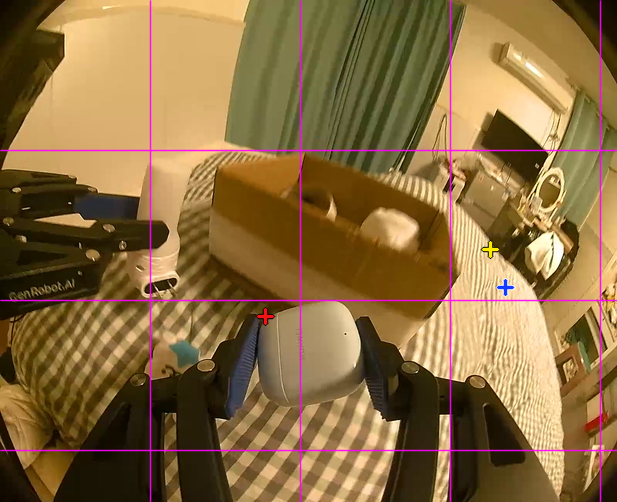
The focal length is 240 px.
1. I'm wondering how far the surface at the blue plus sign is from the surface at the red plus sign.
Around 645mm, point to point.
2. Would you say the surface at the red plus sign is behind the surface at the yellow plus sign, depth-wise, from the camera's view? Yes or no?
No
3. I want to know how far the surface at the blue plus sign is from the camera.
484mm or so.
